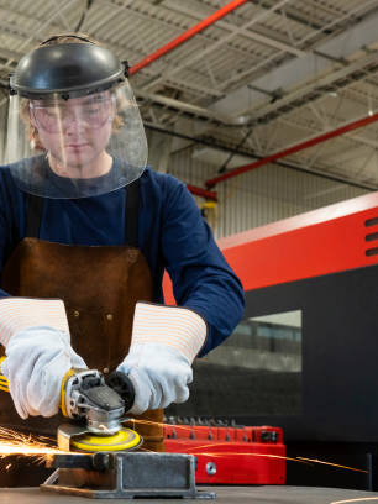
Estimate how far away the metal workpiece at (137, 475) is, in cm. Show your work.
Edge pixels: (47, 490), (213, 492)
True size ≈ 27.7 cm
Size in the image = √((213 - 47)² + (492 - 490)²) = 166 px
Focal length ≈ 740 px
Depth = focal length × true size / size in the image = 740 × 27.7 / 166 = 123.5 cm
